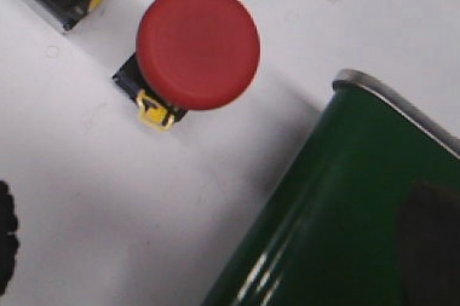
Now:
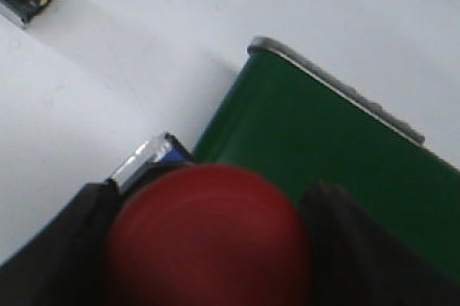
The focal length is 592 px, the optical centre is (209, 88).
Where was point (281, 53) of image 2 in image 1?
[378, 94]
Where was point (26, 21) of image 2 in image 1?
[68, 27]
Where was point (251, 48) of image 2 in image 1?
[338, 83]
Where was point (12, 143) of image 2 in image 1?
[43, 167]
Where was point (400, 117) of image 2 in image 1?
out of view
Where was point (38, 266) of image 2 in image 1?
on the gripper
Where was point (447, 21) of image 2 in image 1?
out of view
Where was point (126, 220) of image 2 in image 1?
on the gripper
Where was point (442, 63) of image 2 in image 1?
out of view
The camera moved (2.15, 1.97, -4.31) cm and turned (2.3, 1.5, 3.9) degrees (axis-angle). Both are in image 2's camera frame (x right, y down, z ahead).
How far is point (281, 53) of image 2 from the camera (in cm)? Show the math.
Match in image 1: (378, 94)
Lens distortion: small
Corrected for the turn = (378, 94) rotated by (-2.3, -1.5, -3.9) degrees = (362, 107)
Shift in x = 362 - 281 = 81 px
Pixels from centre = 362 - 209 = 153 px
Depth = (focal length * move right - pixels from centre * move ahead) / shift = (592 * 2.15 - 153 * (-4.31)) / 81 = (1272.8 - (-659.43)) / 81 = 1932.23 / 81 = 23.9 cm
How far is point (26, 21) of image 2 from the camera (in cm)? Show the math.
Match in image 1: (68, 27)
Lens distortion: small
Corrected for the turn = (68, 27) rotated by (-2.3, -1.5, -3.9) degrees = (49, 61)
Shift in y = 61 - 21 = 40 px
Pixels from centre = 61 - 88 = -27 px
Depth = (focal length * move down - pixels from centre * move ahead) / shift = (592 * 1.97 - (-27) * (-4.31)) / 40 = (1166.24 - 116.37) / 40 = 1049.87 / 40 = 26.2 cm
